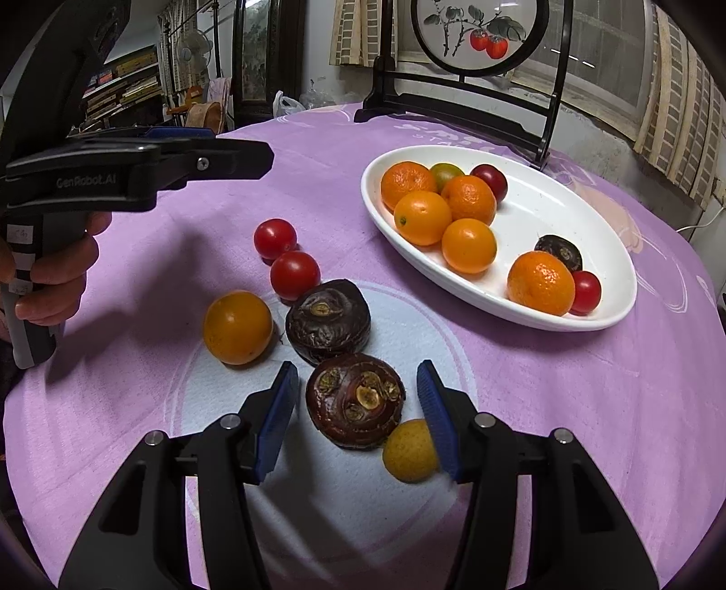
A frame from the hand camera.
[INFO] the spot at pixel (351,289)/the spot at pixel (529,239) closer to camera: spot at pixel (351,289)
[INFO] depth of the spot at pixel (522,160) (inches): 14.1
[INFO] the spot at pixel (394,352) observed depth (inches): 5.7
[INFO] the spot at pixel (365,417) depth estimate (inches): 4.1
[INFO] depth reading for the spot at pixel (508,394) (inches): 4.9
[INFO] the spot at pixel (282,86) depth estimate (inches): 45.5
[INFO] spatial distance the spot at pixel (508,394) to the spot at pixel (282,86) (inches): 65.1
